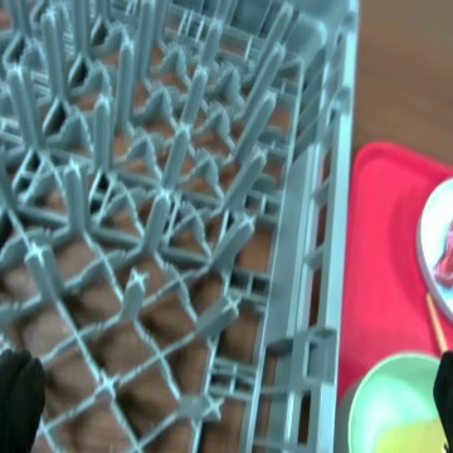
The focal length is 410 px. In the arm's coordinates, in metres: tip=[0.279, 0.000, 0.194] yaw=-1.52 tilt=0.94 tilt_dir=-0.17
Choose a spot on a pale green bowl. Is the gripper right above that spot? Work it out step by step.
Pale green bowl: at (388, 400)
Going straight down, the gripper lands at: (148, 406)
Offset right in the image: about 0.184 m
Offset up in the image: about 0.008 m
Image right, in the arm's axes = (cos(yaw), sin(yaw)) = (cos(-1.52), sin(-1.52)) = (0.051, -0.999)
Image up, in the arm's axes = (-sin(yaw), cos(yaw)) = (0.999, 0.051)
Move = offset right * image right + offset up * image up = 0.184 * (0.051, -0.999) + 0.008 * (0.999, 0.051) = (0.017, -0.183) m
New position = tip + move = (0.279, 0.000) + (0.017, -0.183) = (0.296, -0.183) m
Length of the move = sqrt(0.017^2 + (-0.183)^2) = 0.184 m
Lined up (within 0.02 m)? 0.184 >= 0.02, so no
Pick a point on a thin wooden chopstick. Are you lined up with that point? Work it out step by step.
Thin wooden chopstick: at (430, 302)
Going straight down, the gripper lands at: (148, 406)
Offset right in the image: about 0.246 m
Offset up in the image: about 0.093 m
Image right, in the arm's axes = (cos(yaw), sin(yaw)) = (cos(-1.52), sin(-1.52)) = (0.051, -0.999)
Image up, in the arm's axes = (-sin(yaw), cos(yaw)) = (0.999, 0.051)
Move = offset right * image right + offset up * image up = 0.246 * (0.051, -0.999) + 0.093 * (0.999, 0.051) = (0.105, -0.241) m
New position = tip + move = (0.279, 0.000) + (0.105, -0.241) = (0.384, -0.241) m
Length of the move = sqrt(0.105^2 + (-0.241)^2) = 0.263 m
Lined up (within 0.02 m)? 0.263 >= 0.02, so no
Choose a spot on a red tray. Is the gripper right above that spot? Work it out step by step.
Red tray: at (397, 176)
Going straight down, the gripper lands at: (148, 406)
Offset right in the image: about 0.234 m
Offset up in the image: about 0.226 m
Image right, in the arm's axes = (cos(yaw), sin(yaw)) = (cos(-1.52), sin(-1.52)) = (0.051, -0.999)
Image up, in the arm's axes = (-sin(yaw), cos(yaw)) = (0.999, 0.051)
Move = offset right * image right + offset up * image up = 0.234 * (0.051, -0.999) + 0.226 * (0.999, 0.051) = (0.238, -0.222) m
New position = tip + move = (0.279, 0.000) + (0.238, -0.222) = (0.517, -0.222) m
Length of the move = sqrt(0.238^2 + (-0.222)^2) = 0.325 m
Lined up (within 0.02 m)? 0.325 >= 0.02, so no
